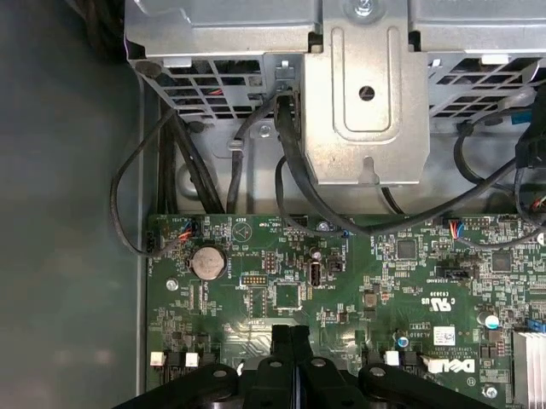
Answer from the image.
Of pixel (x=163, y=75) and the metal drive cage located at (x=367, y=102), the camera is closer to the metal drive cage located at (x=367, y=102).
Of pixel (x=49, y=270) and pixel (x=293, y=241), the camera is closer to pixel (x=49, y=270).
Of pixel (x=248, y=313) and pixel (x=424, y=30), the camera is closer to pixel (x=424, y=30).
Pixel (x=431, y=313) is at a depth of 20.7 centimeters.
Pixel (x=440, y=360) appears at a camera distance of 18.6 centimeters.
